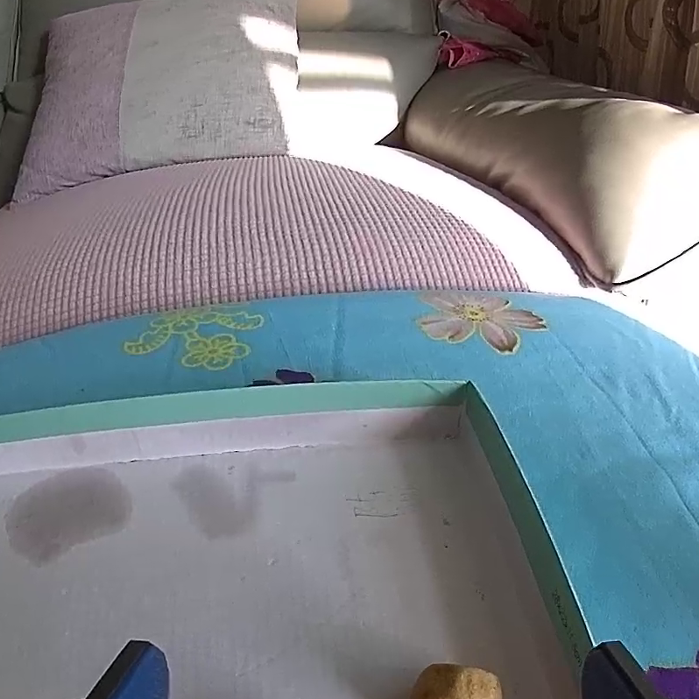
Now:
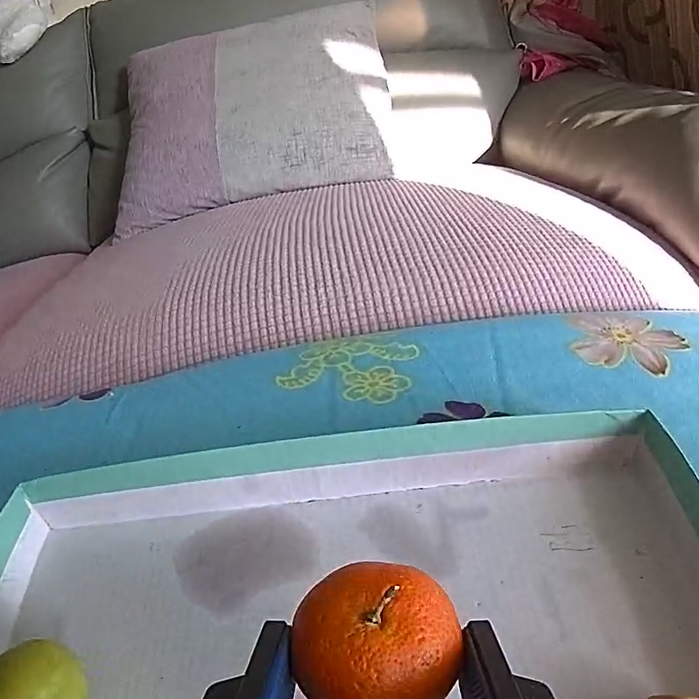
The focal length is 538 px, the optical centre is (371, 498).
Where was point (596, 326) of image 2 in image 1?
[449, 302]
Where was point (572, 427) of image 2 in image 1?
[388, 396]
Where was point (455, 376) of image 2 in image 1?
[292, 345]
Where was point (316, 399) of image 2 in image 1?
[156, 364]
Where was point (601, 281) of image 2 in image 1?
[470, 262]
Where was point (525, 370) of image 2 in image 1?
[363, 341]
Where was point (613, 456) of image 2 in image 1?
[435, 427]
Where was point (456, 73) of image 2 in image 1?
[371, 55]
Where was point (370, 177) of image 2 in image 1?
[264, 152]
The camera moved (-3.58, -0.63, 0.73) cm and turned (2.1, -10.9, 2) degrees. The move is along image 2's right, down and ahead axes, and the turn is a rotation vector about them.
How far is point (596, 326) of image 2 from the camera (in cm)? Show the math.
Match in image 1: (449, 302)
Lens distortion: too large to triangulate
Depth by eye ~ 31.3 cm
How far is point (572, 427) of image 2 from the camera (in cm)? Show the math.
Match in image 1: (388, 396)
Lens distortion: too large to triangulate
Depth by eye ~ 21.2 cm
